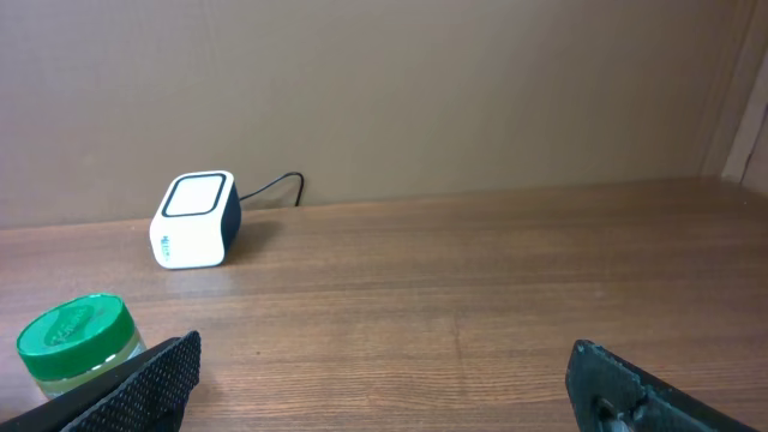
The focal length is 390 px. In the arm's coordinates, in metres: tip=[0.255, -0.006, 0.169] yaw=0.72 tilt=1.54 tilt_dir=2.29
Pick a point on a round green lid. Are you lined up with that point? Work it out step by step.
Round green lid: pixel (81, 331)
Spot straight below the gripper: below the image
Offset right in the image: about -0.215 m
Offset up in the image: about 0.131 m
Image right, in the arm's axes = (cos(yaw), sin(yaw)) = (cos(0.72), sin(0.72)) = (0.752, 0.659)
Image up, in the arm's axes = (-sin(yaw), cos(yaw)) = (-0.659, 0.752)
Move = offset right * image right + offset up * image up = -0.215 * (0.752, 0.659) + 0.131 * (-0.659, 0.752) = (-0.248, -0.043) m
Target = tip + move = (0.255, -0.006) + (-0.248, -0.043) = (0.007, -0.049) m
Distance to move = sqrt((-0.248)^2 + (-0.043)^2) = 0.252 m
Lined up (within 0.02 m)? 0.252 >= 0.02, so no
